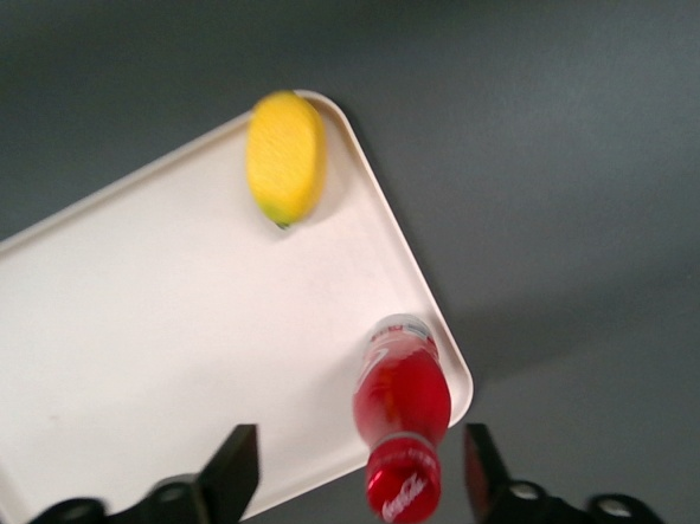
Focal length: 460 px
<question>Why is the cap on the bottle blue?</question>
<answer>It isn't blue; the cap is red.</answer>
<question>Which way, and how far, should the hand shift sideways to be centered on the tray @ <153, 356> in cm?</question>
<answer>left 16.7cm</answer>
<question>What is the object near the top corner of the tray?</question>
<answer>It is a yellow fruit that looks like a lemon.</answer>
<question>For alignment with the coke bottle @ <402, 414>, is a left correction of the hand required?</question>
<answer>nope</answer>
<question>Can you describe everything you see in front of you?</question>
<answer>I see a pale tray on a plain dark grey surface, with a yellow lemon-like fruit and a red bottle resting on it. The bottle's capped end sticks out over the tray's edge. The black tips of my gripper show at the bottom of the view.</answer>
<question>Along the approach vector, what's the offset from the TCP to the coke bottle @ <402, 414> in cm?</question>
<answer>3.9cm</answer>
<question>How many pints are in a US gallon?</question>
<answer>Eight pints.</answer>
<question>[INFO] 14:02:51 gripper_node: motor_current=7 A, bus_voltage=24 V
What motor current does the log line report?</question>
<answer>The log line reports a motor current of 7 A.</answer>
